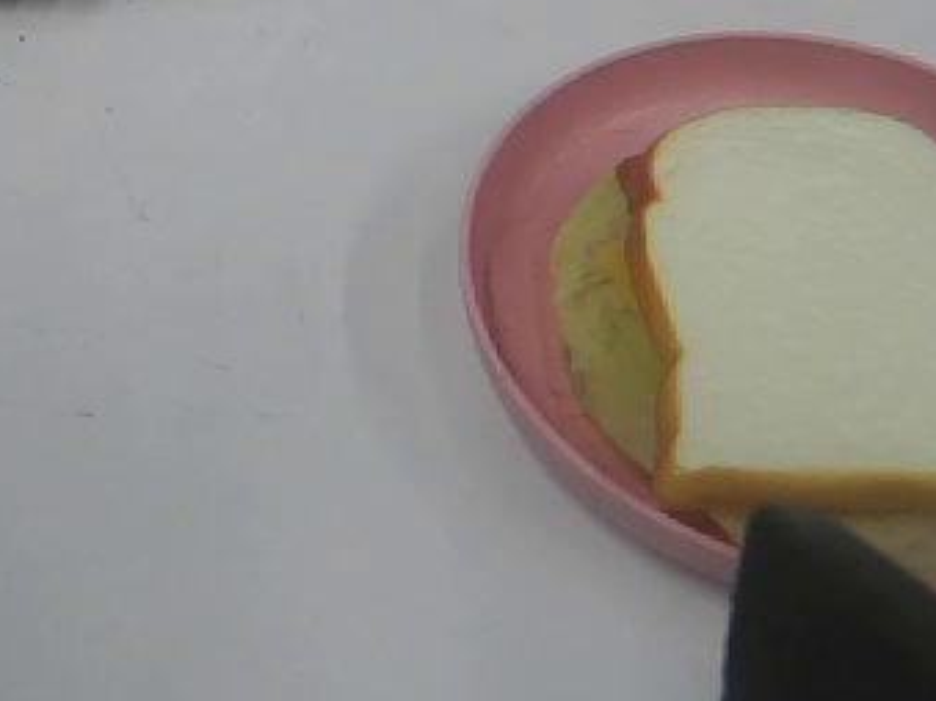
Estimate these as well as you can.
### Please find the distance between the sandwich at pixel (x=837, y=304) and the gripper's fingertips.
291mm

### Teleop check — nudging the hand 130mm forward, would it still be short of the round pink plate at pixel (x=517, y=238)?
yep

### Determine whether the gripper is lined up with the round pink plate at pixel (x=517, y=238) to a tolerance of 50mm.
nope

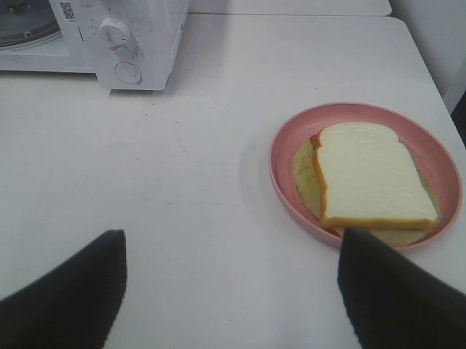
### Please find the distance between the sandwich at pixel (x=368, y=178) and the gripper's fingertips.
288mm

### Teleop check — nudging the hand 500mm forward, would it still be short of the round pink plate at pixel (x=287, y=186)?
nope

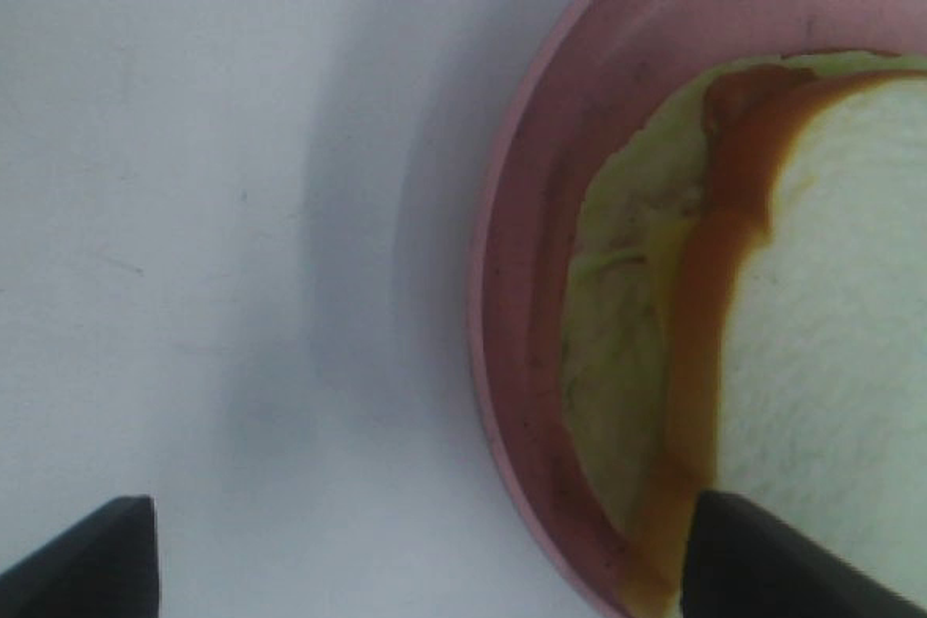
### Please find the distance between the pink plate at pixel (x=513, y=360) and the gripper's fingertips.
87mm

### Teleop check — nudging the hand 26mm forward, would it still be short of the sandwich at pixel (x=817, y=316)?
yep

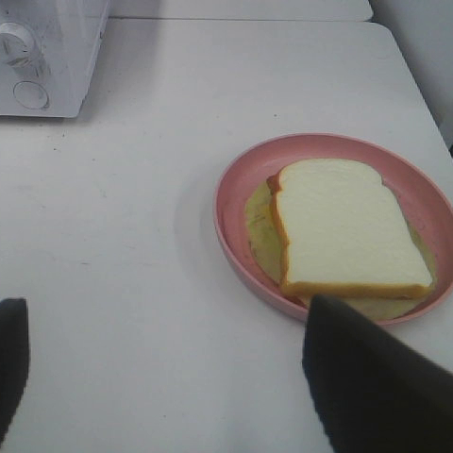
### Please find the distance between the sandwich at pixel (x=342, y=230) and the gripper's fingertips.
288mm

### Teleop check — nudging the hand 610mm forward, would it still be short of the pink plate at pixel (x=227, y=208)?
nope

